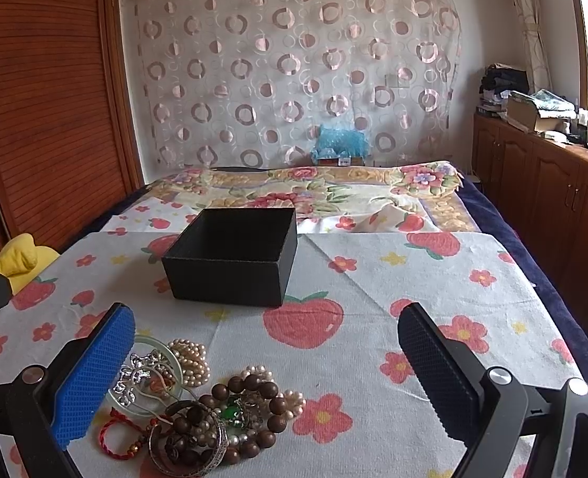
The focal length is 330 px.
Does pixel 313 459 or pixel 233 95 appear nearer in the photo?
pixel 313 459

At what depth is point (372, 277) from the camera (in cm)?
37.1

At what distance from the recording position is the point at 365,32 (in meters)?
1.767

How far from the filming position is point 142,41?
186.0 cm

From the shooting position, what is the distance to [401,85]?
74.88 inches

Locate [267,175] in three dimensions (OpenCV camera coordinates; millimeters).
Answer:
(-126, -303, 1534)

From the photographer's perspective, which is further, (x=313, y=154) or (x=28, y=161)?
(x=313, y=154)

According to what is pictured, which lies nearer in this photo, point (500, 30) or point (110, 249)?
point (110, 249)

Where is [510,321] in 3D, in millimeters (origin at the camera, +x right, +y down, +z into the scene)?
(227, 89, 276)

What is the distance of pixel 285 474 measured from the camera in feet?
0.587

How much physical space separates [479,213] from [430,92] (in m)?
1.220

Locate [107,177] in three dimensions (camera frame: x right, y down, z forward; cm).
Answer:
(-80.5, -25.6, 122.0)

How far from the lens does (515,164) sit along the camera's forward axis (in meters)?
1.512

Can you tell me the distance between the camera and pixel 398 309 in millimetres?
320

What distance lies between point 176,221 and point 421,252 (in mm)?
944

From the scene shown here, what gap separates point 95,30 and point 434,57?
198.2 centimetres

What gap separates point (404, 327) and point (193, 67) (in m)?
2.334

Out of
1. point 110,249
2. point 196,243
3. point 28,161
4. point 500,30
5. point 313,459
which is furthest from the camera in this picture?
point 500,30

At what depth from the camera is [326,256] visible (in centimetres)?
41.6

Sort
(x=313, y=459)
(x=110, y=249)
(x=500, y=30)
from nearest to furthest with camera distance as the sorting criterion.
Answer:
(x=313, y=459), (x=110, y=249), (x=500, y=30)

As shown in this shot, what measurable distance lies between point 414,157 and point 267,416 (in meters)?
2.197

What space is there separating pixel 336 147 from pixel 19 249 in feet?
6.309

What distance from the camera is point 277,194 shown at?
1.363m
